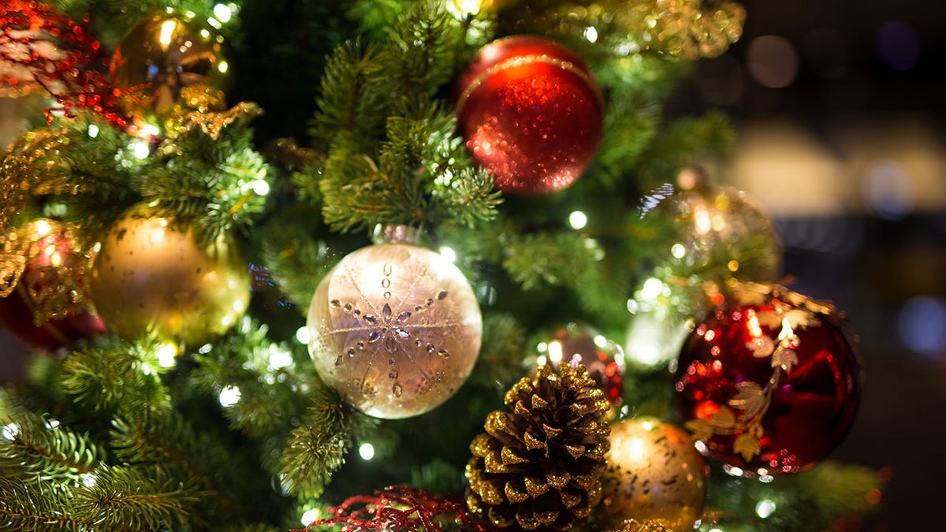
The range from the camera to the red bauble seen at (769, 380) is 15.1 inches.
The estimated width of the red bauble seen at (769, 380) is 3.3 inches.
From the red bauble seen at (769, 380) to the glittery pinecone seen at (542, 452) it is 4.4 inches.
